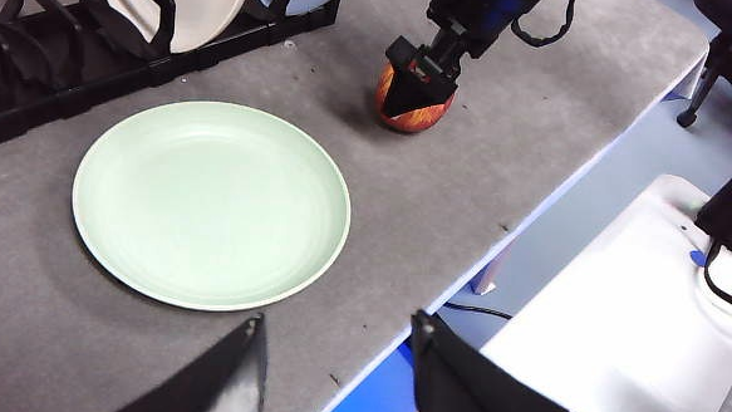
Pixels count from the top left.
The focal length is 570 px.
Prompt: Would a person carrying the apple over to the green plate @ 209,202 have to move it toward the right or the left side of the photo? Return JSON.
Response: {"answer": "left"}

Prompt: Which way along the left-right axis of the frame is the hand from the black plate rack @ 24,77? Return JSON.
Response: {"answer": "right"}

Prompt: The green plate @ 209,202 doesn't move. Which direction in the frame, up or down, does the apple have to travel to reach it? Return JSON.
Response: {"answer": "down"}

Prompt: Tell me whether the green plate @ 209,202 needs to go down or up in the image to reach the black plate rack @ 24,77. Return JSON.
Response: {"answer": "up"}

